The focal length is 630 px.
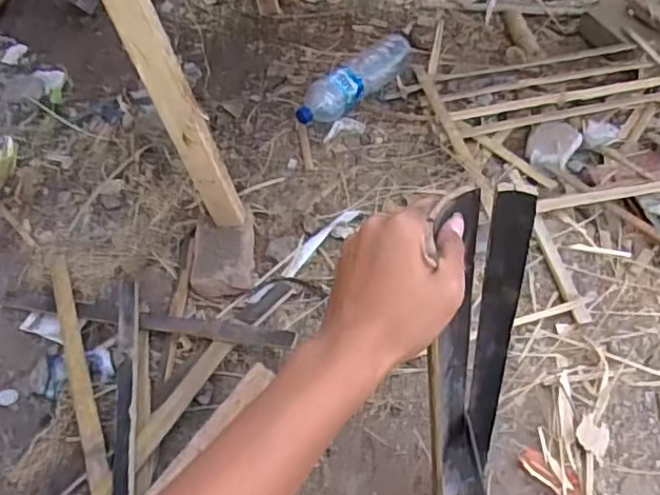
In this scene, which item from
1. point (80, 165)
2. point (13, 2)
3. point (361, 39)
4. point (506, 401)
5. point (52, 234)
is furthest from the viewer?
point (13, 2)

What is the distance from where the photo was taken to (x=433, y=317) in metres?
0.379

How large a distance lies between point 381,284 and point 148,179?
0.915 metres

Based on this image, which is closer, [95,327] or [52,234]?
[95,327]

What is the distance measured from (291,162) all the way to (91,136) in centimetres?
41.1

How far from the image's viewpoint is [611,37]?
1309mm

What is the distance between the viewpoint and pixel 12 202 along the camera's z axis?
1.162 meters

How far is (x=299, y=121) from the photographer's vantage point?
1.260 meters

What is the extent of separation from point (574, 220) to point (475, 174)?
7.42 inches

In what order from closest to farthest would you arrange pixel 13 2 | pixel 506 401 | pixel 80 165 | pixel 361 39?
pixel 506 401 < pixel 80 165 < pixel 361 39 < pixel 13 2

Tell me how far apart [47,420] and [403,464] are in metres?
0.496

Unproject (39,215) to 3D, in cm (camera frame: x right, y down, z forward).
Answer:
(-51.9, -5.8, 114.7)

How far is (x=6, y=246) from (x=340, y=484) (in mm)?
707

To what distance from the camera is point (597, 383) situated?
844mm

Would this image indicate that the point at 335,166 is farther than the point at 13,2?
No

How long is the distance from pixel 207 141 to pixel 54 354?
1.308 feet

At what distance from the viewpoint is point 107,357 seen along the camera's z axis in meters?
0.950

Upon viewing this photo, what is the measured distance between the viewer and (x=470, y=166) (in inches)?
43.86

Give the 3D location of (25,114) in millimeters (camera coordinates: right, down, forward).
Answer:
(-619, -272, 1308)

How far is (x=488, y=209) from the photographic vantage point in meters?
1.104

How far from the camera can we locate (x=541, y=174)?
44.19 inches

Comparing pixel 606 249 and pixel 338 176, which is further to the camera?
pixel 338 176

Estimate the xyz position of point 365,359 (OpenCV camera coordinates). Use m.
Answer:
(0.021, 0.064, 0.359)
